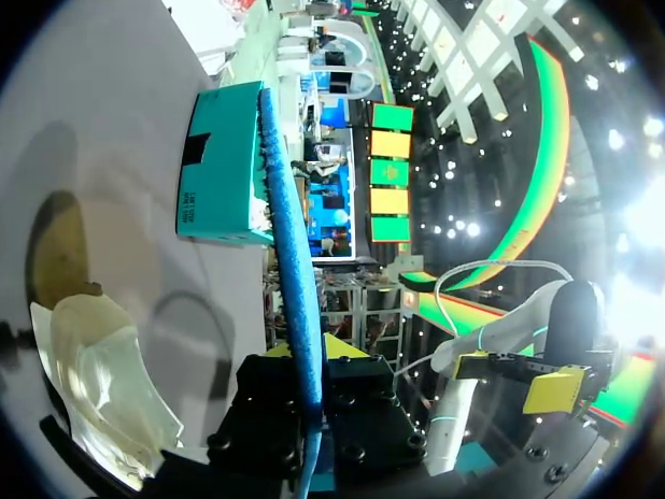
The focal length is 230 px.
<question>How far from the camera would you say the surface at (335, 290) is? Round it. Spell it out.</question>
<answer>eight feet</answer>
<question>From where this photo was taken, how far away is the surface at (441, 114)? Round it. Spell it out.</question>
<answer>eighteen feet</answer>
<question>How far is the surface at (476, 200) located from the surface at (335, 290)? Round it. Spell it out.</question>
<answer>seventeen feet</answer>
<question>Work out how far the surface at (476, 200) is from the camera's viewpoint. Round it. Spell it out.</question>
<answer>seventeen feet</answer>
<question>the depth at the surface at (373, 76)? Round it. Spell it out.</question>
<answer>sixteen feet</answer>
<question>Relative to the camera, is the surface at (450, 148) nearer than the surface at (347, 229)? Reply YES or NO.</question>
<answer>YES</answer>
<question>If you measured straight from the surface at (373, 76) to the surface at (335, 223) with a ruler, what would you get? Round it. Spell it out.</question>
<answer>sixteen feet</answer>
